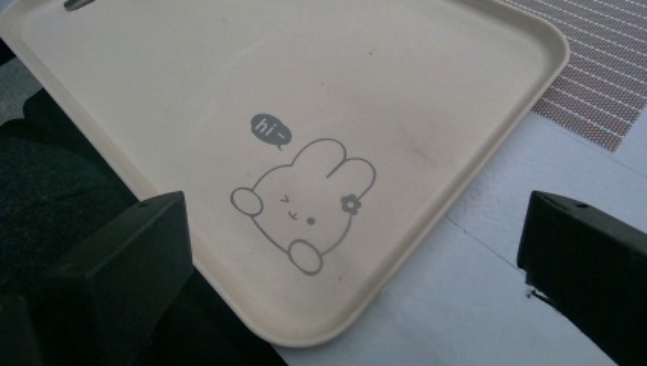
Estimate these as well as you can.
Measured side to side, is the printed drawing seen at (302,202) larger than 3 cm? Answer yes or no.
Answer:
Yes.
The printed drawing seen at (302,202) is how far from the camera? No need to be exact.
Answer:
Approx. 19 cm.
